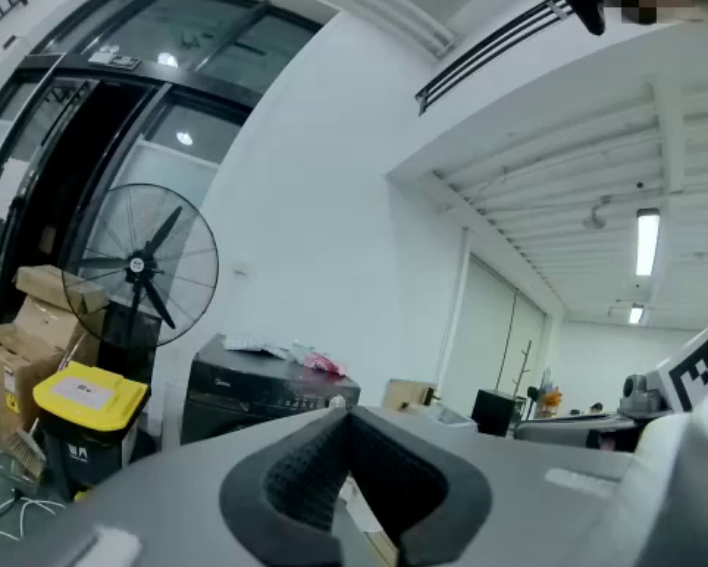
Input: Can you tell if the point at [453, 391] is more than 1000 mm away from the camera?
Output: yes
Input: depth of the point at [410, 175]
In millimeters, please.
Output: 1773 mm
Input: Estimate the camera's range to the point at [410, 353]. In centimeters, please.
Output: 184.3 cm
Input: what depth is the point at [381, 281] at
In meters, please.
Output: 1.724 m
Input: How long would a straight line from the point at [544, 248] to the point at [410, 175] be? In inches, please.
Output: 86.0 in
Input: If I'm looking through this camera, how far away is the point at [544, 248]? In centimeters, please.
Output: 242.4 cm
